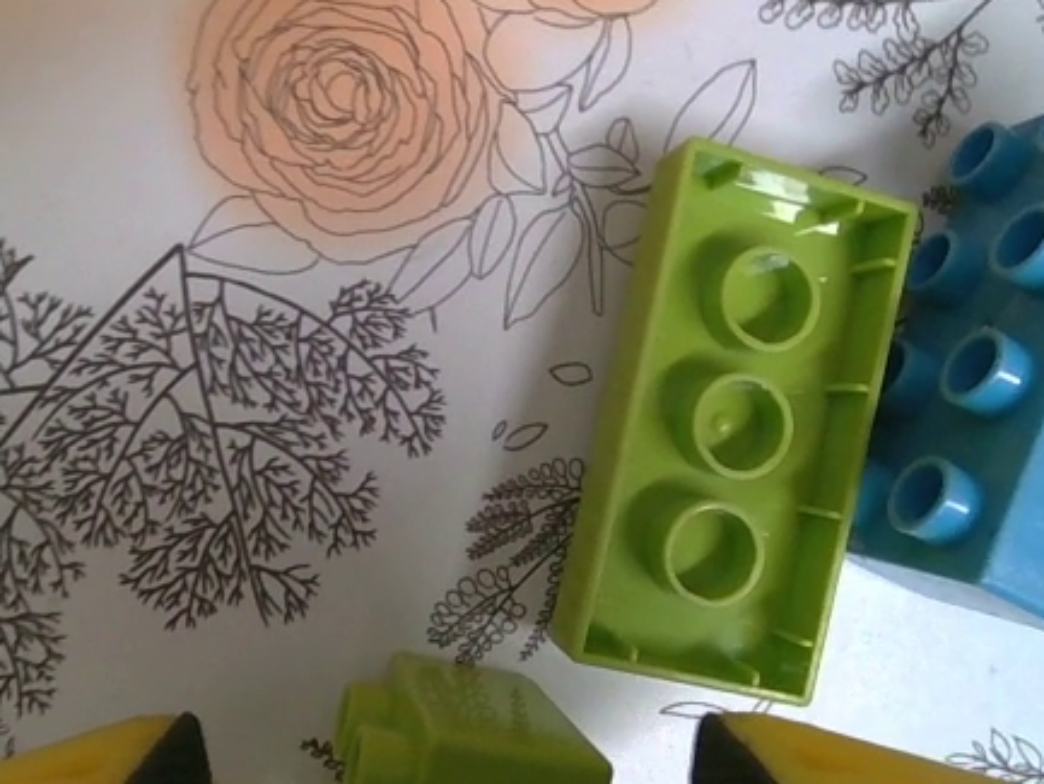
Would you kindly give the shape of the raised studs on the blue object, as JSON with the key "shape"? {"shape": "cylindrical"}
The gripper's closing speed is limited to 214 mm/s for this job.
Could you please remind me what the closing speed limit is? 214 mm/s
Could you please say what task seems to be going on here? The gripper appears to be picking up or sorting toy building bricks on a patterned surface.
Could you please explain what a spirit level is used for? A spirit level is used to check whether a surface is perfectly horizontal or vertical.
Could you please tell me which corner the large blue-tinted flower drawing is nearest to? The large flower drawing is tinted peach-orange rather than blue, and it is nearest to the top left corner.
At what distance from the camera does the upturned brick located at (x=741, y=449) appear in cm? Approximately 11.6 cm.
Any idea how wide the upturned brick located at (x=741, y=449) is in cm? Approximately 3.2 cm.
